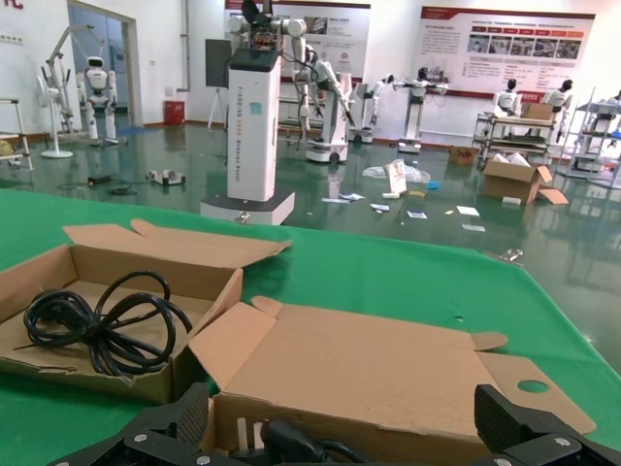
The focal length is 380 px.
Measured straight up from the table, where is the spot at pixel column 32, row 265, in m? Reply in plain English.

It's 0.044 metres up.

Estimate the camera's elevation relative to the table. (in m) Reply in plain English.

It's 0.272 metres up.

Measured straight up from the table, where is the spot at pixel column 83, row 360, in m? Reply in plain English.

Its height is 0.000 metres.

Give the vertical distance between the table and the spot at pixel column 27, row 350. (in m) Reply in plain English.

It's 0.000 metres up.

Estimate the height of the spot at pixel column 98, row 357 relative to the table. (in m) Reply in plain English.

It's 0.019 metres up.

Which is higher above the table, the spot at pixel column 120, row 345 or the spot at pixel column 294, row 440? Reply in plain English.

The spot at pixel column 294, row 440 is higher.

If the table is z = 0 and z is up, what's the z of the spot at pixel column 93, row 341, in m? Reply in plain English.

Its height is 0.026 metres.

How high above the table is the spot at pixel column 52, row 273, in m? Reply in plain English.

Its height is 0.025 metres.

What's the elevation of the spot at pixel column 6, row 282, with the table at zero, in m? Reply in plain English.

It's 0.041 metres up.

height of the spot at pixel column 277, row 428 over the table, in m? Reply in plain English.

Its height is 0.055 metres.

